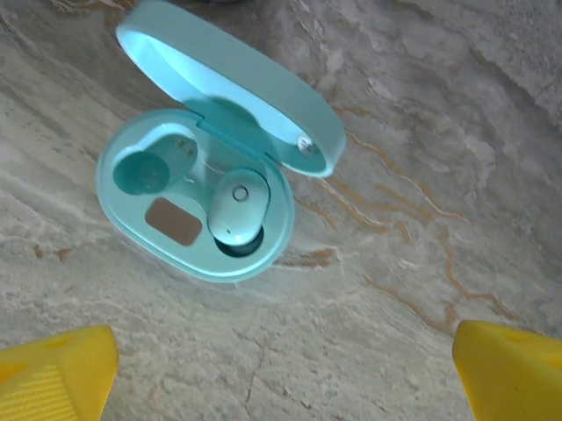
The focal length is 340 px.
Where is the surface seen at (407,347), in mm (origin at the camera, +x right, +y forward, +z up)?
(41, 111, -45)

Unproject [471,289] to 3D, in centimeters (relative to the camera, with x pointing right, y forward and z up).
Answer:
(6.4, 11.4, -2.7)

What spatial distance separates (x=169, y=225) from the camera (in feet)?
0.312

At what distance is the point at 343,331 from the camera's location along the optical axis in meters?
0.111

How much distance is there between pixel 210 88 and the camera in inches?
3.75

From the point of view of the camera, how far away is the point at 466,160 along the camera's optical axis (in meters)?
0.120

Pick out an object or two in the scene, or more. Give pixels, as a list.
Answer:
- open teal case (228, 83)

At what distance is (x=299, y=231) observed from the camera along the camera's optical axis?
11.5 centimetres

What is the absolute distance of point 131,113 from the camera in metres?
0.118

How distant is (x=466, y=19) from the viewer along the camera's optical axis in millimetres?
127

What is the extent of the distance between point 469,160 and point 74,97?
0.140 meters

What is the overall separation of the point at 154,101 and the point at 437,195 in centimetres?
10.3

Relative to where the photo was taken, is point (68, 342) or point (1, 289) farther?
point (1, 289)

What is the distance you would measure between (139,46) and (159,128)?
0.074ft

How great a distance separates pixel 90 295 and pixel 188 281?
3.2 centimetres

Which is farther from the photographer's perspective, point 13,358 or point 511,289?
point 511,289

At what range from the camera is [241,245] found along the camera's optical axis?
0.313 feet
